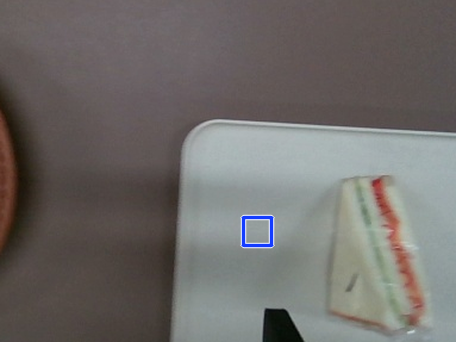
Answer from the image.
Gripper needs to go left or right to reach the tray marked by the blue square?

Right

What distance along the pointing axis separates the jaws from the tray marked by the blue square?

Approximately 29.2 cm

